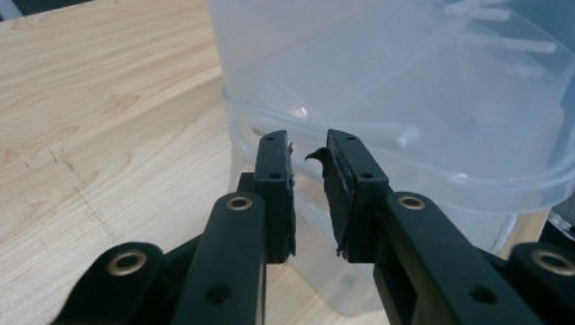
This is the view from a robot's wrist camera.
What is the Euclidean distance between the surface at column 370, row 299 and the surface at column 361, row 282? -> 1.6 cm
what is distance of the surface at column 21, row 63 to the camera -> 32.3 cm
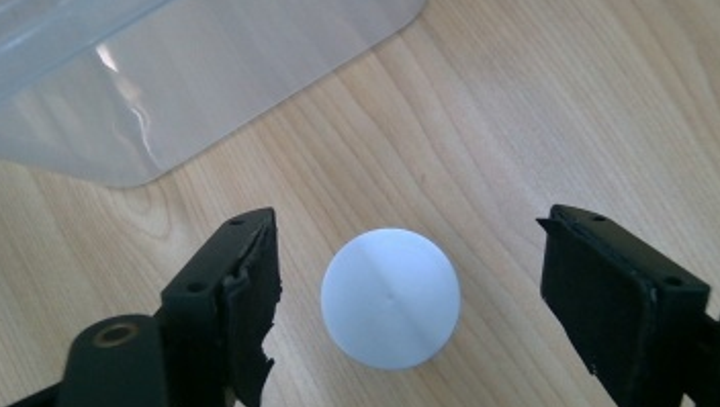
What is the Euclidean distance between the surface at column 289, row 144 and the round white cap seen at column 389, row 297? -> 9.0 cm
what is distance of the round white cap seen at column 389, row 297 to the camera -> 12.7 cm
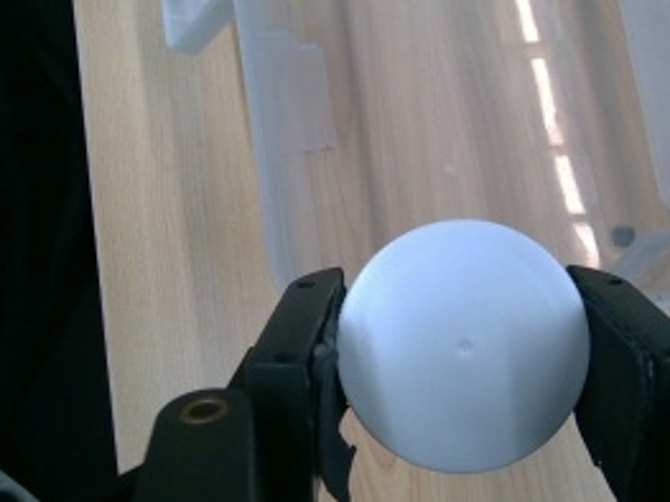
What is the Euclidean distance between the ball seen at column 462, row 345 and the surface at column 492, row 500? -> 19.4 cm
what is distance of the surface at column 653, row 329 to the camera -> 7.1 cm
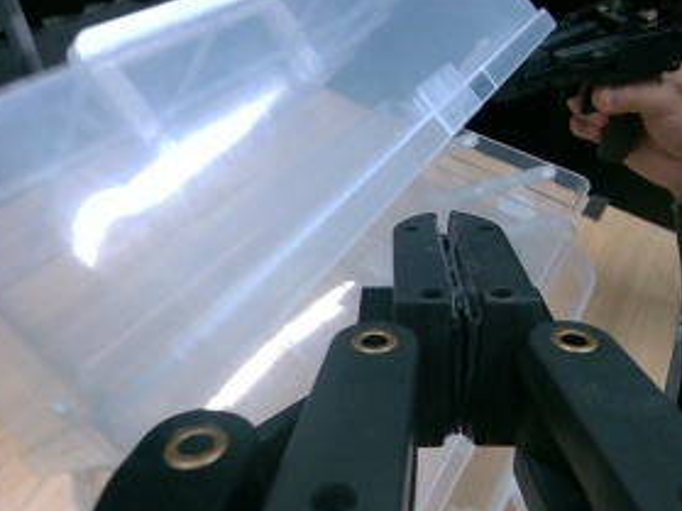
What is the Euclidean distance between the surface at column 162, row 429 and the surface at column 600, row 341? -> 6.0 cm
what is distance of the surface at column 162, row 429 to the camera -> 6.4 cm
